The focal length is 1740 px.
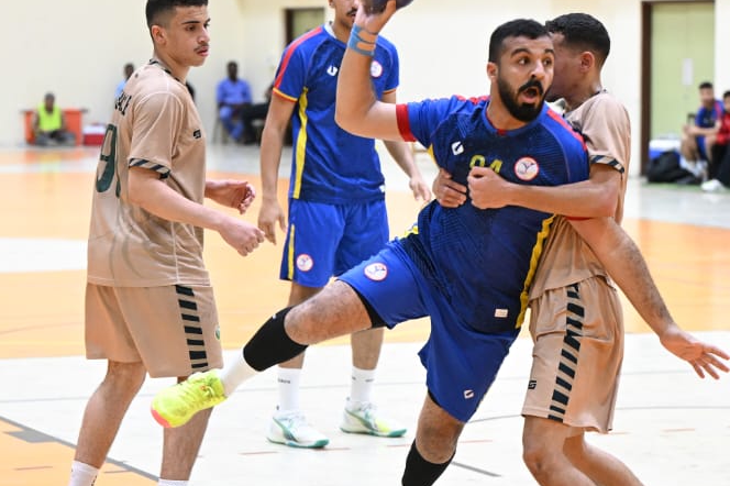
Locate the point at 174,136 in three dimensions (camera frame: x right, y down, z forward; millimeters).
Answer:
(-679, -378, 6244)

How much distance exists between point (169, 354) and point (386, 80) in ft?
7.26

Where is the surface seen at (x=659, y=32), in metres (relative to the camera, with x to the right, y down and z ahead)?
(4.78, -3.42, 28.09)

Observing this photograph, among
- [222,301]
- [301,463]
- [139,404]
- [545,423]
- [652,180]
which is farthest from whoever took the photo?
[652,180]

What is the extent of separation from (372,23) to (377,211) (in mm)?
3194

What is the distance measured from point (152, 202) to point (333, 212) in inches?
96.0

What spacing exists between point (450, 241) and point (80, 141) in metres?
32.9

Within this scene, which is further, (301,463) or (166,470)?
(301,463)

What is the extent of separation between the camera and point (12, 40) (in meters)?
37.4

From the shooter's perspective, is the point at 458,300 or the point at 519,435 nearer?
the point at 458,300

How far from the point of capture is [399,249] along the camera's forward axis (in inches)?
236

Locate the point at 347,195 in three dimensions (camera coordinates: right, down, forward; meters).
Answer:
(-0.08, -0.23, 8.51)

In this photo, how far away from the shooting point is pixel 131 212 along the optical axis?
21.0ft

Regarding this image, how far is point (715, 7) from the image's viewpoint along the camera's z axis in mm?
26752

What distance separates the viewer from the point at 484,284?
5.80 m

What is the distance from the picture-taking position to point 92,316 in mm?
6491

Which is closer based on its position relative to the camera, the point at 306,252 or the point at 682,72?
the point at 306,252

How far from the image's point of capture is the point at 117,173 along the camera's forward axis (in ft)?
21.1

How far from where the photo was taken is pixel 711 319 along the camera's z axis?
1249 cm

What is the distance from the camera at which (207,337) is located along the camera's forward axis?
639 centimetres

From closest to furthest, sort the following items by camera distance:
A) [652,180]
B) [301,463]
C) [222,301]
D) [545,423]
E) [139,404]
[545,423], [301,463], [139,404], [222,301], [652,180]

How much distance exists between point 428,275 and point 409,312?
0.47ft

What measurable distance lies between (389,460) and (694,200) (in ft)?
53.4
